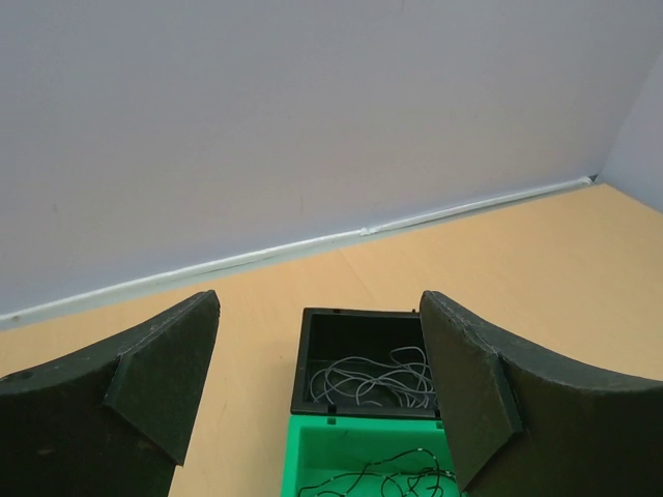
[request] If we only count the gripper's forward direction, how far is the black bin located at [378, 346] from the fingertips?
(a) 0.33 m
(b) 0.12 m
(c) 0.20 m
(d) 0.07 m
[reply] (b)
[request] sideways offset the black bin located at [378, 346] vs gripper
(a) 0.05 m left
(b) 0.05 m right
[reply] (b)
